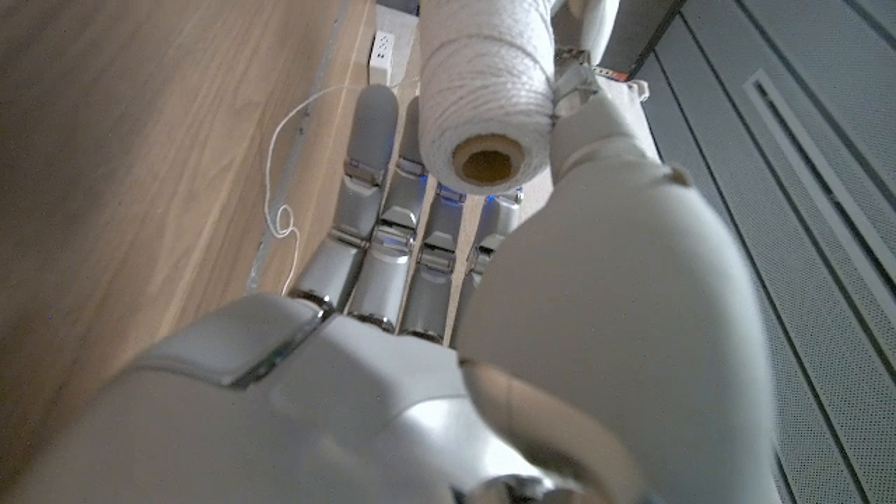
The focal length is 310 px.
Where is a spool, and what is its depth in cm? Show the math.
Position in the image: (483, 77)
Edges: (419, 98), (553, 98)
Span in pixels = 553 - 419 = 134 px
Real span ≈ 4.3 cm
Depth = focal length * real span / span in pixels = 310 * 4.3 / 134 = 9.9 cm
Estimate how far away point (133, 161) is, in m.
0.142
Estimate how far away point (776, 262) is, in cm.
97.1
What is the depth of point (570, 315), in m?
0.053
